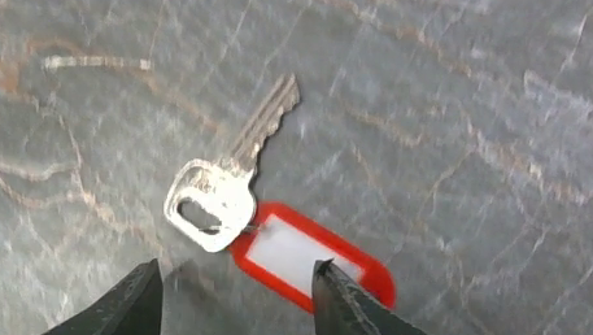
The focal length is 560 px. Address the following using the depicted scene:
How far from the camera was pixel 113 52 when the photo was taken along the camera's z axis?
0.164 metres

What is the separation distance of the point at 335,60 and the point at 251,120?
0.029m

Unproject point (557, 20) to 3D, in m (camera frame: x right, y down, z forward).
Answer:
(0.071, -0.040, 0.164)

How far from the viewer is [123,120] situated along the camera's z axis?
161 millimetres

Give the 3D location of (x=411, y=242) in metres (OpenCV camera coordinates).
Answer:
(0.031, 0.021, 0.156)

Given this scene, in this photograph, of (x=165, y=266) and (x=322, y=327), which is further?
(x=165, y=266)

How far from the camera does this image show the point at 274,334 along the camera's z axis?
0.153m

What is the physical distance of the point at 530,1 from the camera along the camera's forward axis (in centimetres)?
16.5

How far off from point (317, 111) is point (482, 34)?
5.0 centimetres

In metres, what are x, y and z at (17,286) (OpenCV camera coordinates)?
(-0.082, 0.035, 0.155)

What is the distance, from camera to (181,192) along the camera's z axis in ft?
0.520

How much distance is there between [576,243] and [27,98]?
16.1 cm

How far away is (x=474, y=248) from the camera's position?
6.14 inches

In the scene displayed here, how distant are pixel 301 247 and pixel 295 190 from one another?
1.6cm

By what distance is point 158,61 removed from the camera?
164 millimetres

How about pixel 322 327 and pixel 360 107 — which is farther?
pixel 360 107

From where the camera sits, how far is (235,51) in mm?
164

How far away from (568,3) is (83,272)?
6.11 inches

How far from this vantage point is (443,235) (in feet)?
0.513

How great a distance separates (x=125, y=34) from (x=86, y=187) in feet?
0.153

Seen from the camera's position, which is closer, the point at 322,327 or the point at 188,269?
the point at 322,327
